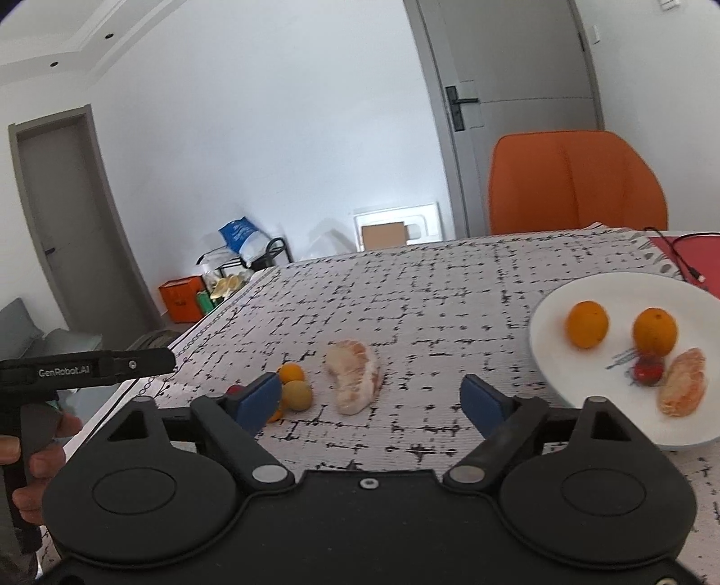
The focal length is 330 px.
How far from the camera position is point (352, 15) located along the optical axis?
4.240ft

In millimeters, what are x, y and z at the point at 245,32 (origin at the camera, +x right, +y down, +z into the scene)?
(-745, -1582, 1432)

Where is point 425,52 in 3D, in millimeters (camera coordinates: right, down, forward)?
(270, -1211, 1320)

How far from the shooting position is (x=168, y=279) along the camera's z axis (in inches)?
97.62

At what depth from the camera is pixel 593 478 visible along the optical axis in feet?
0.155

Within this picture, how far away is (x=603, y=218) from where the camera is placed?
0.654 m

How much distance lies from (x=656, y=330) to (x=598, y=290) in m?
0.082

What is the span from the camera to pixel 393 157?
5.409 ft

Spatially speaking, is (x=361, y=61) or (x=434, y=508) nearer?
(x=434, y=508)

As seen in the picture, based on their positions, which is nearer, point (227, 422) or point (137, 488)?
point (137, 488)

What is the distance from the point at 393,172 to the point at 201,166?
1.295 m

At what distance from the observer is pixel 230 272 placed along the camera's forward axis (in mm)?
2156

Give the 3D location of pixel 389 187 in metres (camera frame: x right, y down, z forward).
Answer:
(0.105, -0.588, 1.734)

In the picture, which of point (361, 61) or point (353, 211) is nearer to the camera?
point (361, 61)

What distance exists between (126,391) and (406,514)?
1.483 ft

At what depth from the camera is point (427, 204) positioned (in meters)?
1.721

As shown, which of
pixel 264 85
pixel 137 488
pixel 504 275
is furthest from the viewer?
pixel 264 85

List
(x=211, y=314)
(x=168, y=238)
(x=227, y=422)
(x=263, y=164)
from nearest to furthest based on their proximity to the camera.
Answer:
(x=227, y=422), (x=211, y=314), (x=263, y=164), (x=168, y=238)

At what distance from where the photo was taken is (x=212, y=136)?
1813mm

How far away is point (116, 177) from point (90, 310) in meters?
1.137

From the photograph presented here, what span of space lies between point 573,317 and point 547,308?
0.081 feet

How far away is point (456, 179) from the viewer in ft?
5.286

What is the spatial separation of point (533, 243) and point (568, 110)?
4.559ft
